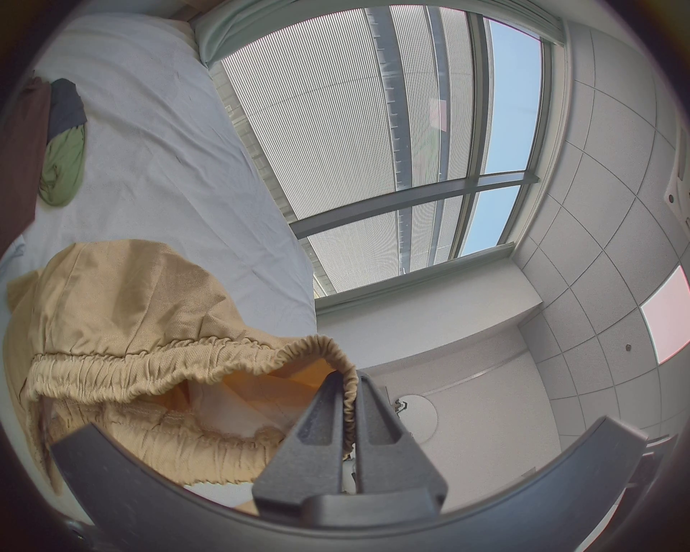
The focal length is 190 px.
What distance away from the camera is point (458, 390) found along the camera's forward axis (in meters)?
1.92

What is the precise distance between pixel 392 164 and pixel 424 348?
1.76m

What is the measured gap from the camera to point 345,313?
217.4cm

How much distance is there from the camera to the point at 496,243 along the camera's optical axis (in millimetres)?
2187

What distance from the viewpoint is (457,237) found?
1.88m

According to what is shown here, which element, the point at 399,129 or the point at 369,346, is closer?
the point at 399,129

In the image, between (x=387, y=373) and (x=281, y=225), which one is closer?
(x=281, y=225)

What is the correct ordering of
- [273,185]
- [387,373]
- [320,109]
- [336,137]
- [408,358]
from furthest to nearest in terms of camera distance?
[387,373]
[408,358]
[273,185]
[336,137]
[320,109]

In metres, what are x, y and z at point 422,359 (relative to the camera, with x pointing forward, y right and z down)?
(2.014, 0.928, 1.001)

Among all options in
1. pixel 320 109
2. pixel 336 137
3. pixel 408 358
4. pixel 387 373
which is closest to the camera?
pixel 320 109

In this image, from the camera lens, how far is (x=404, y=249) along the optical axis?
187.5 cm

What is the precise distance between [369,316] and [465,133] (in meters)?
2.00

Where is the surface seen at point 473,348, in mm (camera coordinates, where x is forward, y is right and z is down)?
(2112, 1747, 979)

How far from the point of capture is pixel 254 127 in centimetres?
86.2

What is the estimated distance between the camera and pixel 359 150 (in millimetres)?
1138

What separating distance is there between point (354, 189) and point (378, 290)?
1137 mm

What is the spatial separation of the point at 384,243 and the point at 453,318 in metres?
1.16

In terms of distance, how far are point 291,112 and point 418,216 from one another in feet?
4.25

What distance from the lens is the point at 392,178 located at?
1.36 meters

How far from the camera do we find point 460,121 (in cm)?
99.9

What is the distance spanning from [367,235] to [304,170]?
76.3 centimetres

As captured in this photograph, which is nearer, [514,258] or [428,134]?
[428,134]

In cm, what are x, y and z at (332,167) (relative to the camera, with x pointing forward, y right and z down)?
(120.9, -8.4, -77.4)
